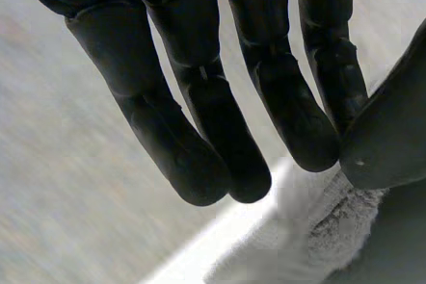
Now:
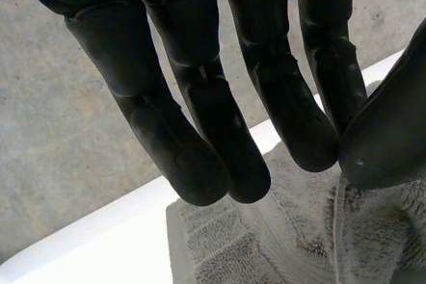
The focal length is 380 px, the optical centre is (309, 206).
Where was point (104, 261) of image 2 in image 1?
out of view
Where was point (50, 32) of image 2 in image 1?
[72, 136]
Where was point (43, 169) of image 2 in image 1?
[87, 259]
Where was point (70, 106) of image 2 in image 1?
[100, 197]
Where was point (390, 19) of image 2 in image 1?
[372, 46]
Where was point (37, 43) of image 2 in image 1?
[63, 149]
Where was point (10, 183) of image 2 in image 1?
[61, 278]
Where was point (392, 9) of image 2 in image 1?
[371, 36]
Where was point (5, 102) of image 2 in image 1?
[45, 207]
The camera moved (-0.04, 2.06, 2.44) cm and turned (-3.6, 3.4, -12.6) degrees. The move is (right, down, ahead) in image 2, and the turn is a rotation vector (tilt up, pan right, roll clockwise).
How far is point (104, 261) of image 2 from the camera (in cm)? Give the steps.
Same point in image 1: out of view, so can't triangulate
Depth by eye ≈ 46.6 cm
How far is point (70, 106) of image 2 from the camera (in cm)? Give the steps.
Same point in image 1: (100, 197)
Lens distortion: small
Without the rotation = (100, 197) rotated by (3.6, -3.4, 12.6) degrees = (78, 123)
Disparity in y = 123 - 106 = 17 px
Pixels from centre = 123 - 206 = -83 px
Depth = (focal length · move down - pixels from centre · move ahead) / disparity = (380 · 2.06 - (-83) · 2.44) / 17 = (782.8 - (-202.52)) / 17 = 985.32 / 17 = 58.0 cm
